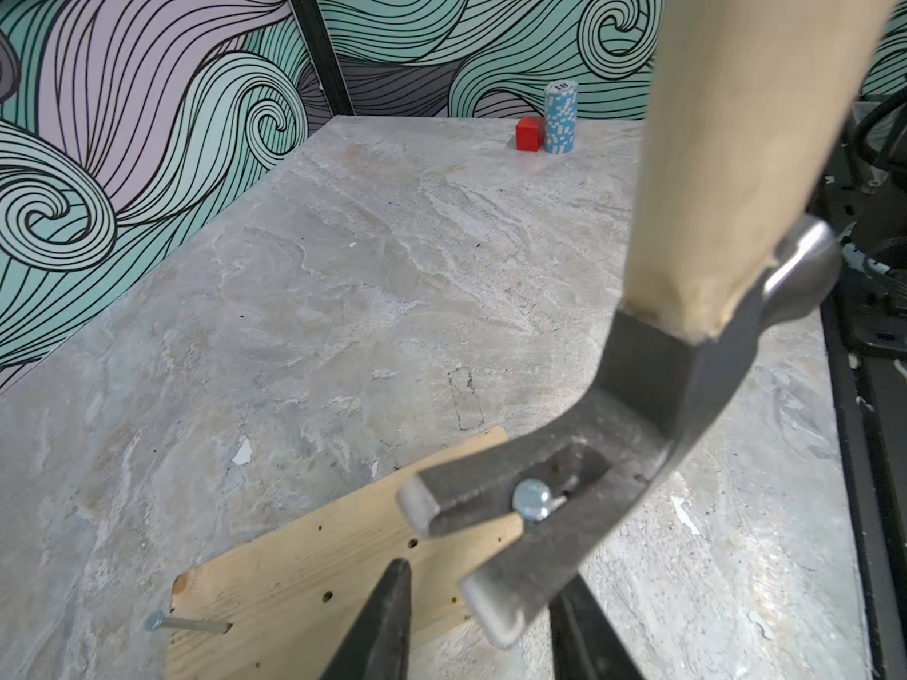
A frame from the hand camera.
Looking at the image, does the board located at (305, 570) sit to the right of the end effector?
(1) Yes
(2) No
2

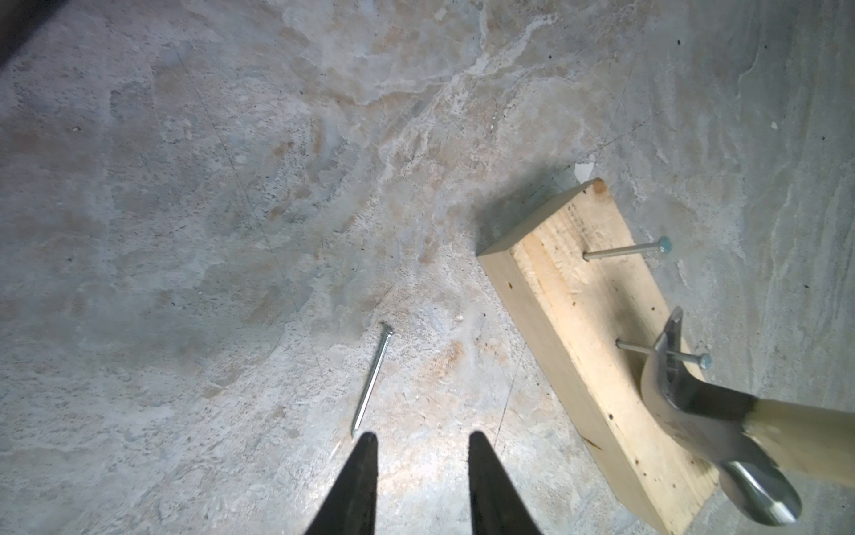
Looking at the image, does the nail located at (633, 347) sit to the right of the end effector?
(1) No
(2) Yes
2

